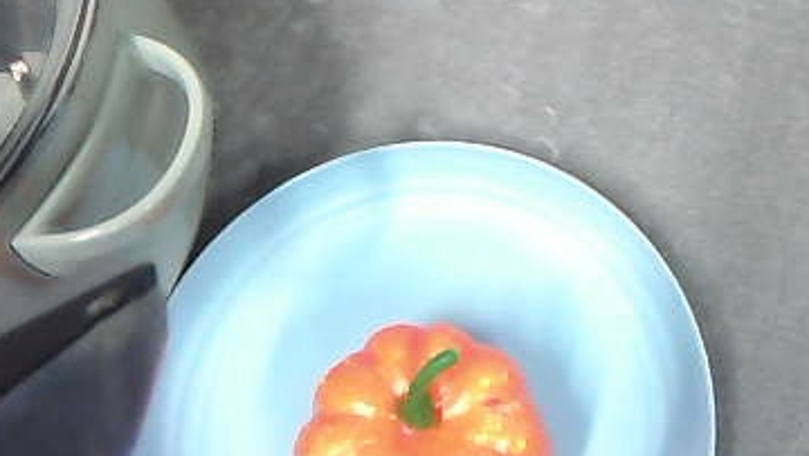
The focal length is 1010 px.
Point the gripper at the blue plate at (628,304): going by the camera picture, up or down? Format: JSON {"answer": "down"}
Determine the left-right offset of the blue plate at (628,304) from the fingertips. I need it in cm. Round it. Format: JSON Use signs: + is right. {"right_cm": 5}
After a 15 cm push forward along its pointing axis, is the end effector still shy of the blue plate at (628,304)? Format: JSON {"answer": true}
